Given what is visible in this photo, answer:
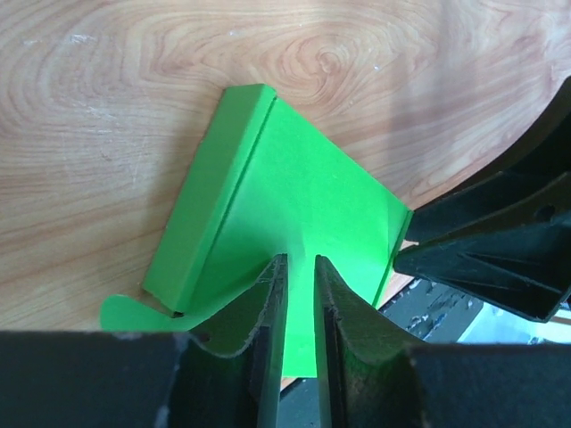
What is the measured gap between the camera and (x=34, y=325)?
4.70 inches

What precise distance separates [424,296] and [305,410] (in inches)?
5.61

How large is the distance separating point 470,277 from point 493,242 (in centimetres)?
2.7

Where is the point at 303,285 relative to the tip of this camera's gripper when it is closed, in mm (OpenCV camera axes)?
(2, 12, 17)

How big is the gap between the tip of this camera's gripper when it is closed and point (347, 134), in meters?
0.086

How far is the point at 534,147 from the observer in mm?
178

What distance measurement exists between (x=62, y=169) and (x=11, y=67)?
2.9 cm

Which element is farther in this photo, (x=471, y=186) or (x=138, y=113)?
(x=471, y=186)

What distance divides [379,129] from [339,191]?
0.242 feet

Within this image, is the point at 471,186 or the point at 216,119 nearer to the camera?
the point at 216,119

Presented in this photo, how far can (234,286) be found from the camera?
13.8 centimetres

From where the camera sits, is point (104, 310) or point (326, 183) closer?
point (104, 310)

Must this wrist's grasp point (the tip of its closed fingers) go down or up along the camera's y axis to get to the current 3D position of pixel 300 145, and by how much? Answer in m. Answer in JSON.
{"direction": "up", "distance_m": 0.045}

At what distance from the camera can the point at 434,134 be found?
270mm

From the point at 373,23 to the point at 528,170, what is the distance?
109 millimetres

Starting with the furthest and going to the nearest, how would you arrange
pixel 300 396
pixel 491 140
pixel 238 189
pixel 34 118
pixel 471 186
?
pixel 491 140, pixel 300 396, pixel 471 186, pixel 238 189, pixel 34 118

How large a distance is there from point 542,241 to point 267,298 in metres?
0.145

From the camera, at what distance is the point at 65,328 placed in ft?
0.413

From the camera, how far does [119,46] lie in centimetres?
11.9

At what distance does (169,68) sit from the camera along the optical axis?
131 mm

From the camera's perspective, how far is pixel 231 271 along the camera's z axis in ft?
0.446

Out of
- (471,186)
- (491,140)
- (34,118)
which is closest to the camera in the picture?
(34,118)

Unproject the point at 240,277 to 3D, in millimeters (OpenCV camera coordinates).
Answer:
(-16, 23, 139)

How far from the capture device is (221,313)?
0.091 m

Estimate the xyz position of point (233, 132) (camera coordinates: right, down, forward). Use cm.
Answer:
(-1.8, -2.8, 13.4)

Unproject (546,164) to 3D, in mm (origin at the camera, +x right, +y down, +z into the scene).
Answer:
(128, -24, 182)

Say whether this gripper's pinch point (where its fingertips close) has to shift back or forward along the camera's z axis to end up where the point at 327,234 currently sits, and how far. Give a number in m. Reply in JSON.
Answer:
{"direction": "forward", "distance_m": 0.020}
